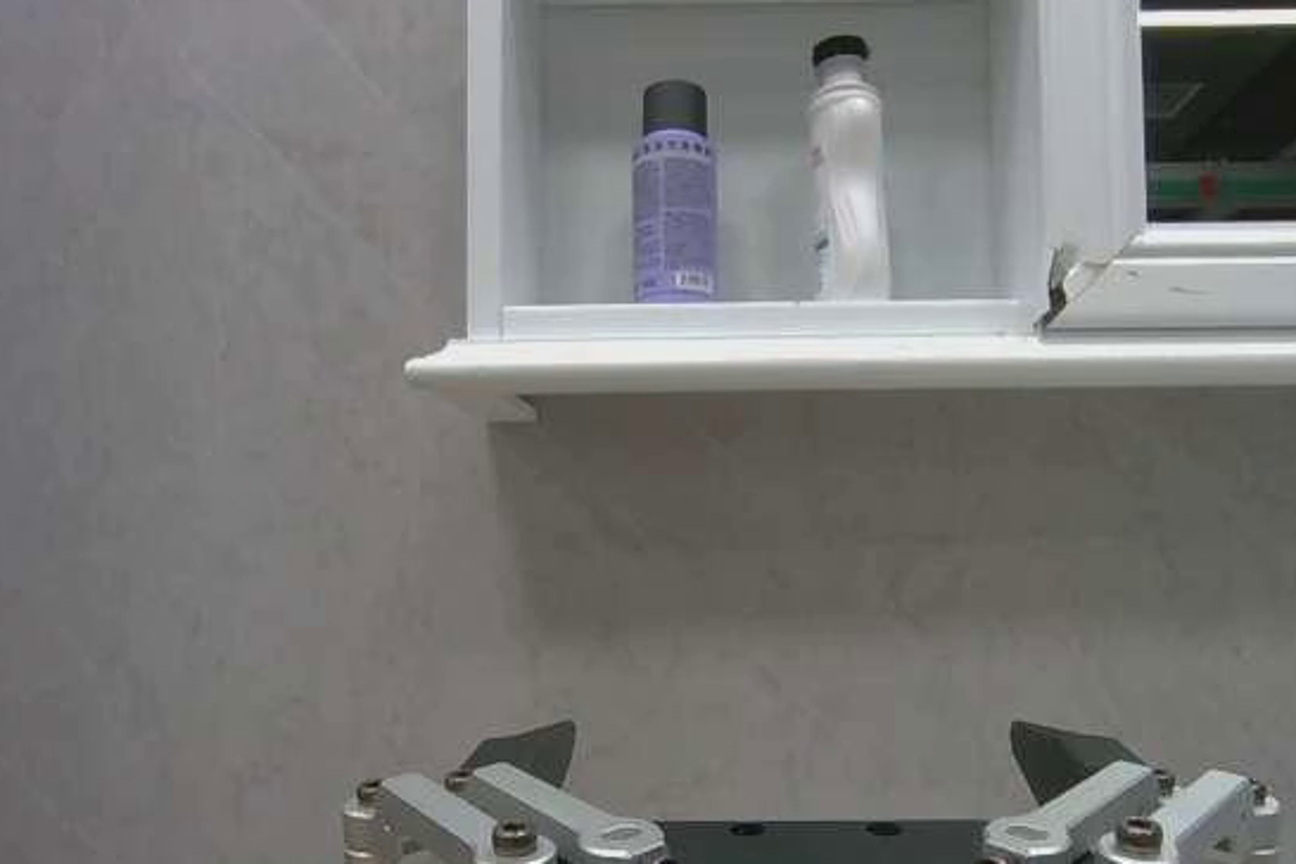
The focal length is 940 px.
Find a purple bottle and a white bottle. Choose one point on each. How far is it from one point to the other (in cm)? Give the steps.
Purple bottle: pixel (672, 157), depth ≈ 46.9 cm
White bottle: pixel (846, 103), depth ≈ 47.8 cm
Offset across the image ≈ 9.4 cm
Depth offset = 47.8 − 46.9 = 0.9 cm
Distance = √(offset across the image² + depth offset²) = √(9.4² + 0.9²) = 9.4 cm
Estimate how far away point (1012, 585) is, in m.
0.544
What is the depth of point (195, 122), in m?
0.560
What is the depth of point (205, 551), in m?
0.552
